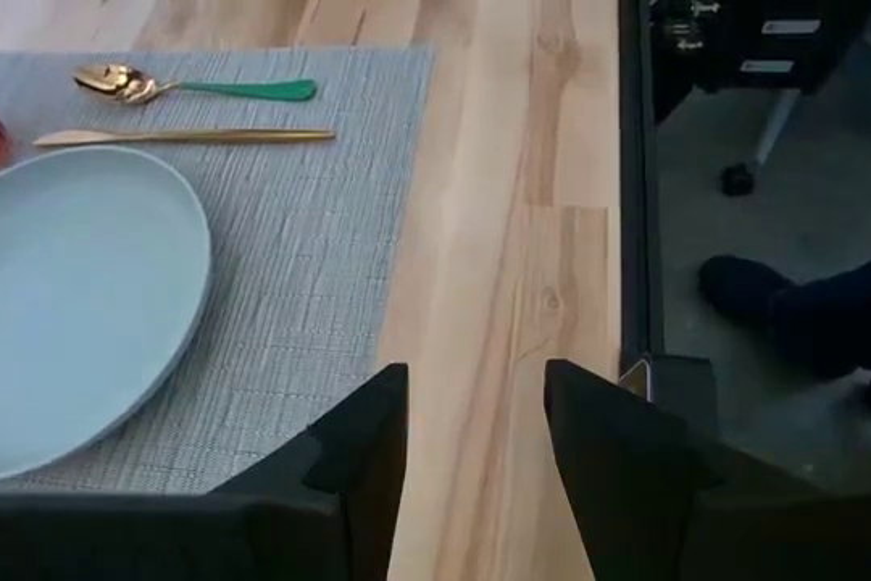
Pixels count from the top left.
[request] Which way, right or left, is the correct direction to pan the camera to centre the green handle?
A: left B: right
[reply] A
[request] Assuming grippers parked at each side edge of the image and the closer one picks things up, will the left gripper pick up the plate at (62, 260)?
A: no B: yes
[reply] B
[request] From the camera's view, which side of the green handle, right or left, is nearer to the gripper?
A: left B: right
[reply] B
